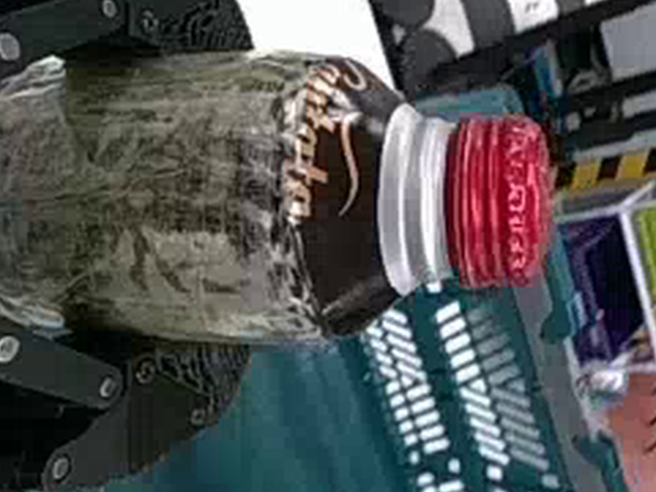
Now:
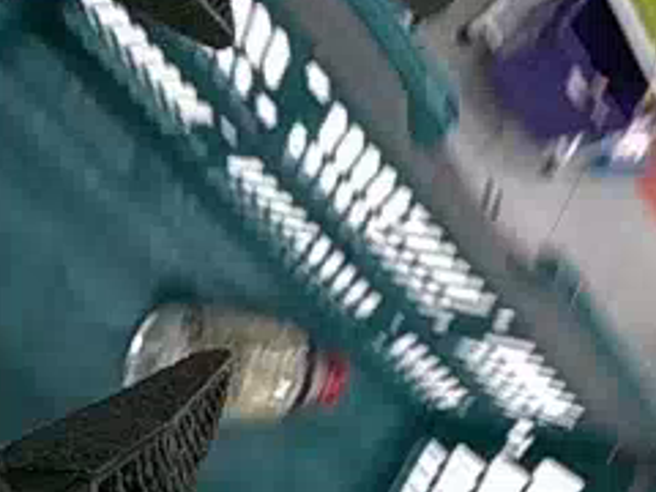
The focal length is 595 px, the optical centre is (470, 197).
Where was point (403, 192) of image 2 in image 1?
[509, 368]
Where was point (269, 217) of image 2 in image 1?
[381, 357]
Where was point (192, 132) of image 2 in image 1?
hidden
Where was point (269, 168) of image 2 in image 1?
[406, 323]
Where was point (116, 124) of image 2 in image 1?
hidden
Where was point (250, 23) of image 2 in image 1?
hidden
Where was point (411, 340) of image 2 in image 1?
[453, 487]
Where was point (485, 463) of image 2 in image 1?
out of view
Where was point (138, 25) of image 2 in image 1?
hidden
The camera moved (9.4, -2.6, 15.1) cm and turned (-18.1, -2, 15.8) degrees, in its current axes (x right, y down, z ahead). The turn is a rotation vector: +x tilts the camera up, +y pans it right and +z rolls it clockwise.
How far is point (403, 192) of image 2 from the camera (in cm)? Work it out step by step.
In image 1: (509, 368)
Lens distortion: small
With the camera's turn undone = (509, 368) rotated by (18.1, 2, -15.8) degrees = (546, 159)
Parallax in x = 546 − 403 = 143 px
Pixels from centre = 546 − 470 = 76 px
Depth = (focal length × move right − pixels from centre × move ahead) ÷ parallax = (595 × 9.4 − 76 × 15.1) ÷ 143 = (5593 − 1147.6) ÷ 143 = 4445.4 ÷ 143 = 31.1 cm
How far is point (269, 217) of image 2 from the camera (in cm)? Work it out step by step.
In image 1: (381, 357)
Lens distortion: small
With the camera's turn undone = (381, 357) rotated by (18.1, 2, -15.8) degrees = (425, 182)
Parallax in x = 425 − 269 = 156 px
Pixels from centre = 425 − 470 = -45 px
Depth = (focal length × move right − pixels from centre × move ahead) ÷ parallax = (595 × 9.4 − (-45) × 15.1) ÷ 156 = (5593 − (-679.5)) ÷ 156 = 6272.5 ÷ 156 = 40.2 cm
